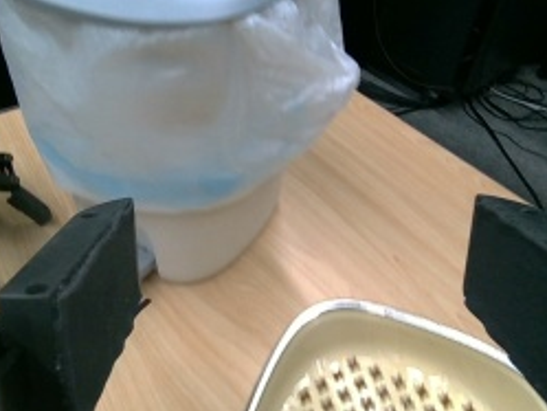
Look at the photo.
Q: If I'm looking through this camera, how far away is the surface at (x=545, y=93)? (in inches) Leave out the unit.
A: 79.3
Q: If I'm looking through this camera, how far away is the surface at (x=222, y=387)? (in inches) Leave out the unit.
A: 13.9
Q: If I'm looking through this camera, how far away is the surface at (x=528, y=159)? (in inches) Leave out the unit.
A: 66.7
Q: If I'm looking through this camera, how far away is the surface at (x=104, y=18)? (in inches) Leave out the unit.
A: 9.1
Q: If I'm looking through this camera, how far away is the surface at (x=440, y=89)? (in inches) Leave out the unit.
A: 71.3
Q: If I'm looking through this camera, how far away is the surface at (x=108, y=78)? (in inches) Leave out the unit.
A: 10.0
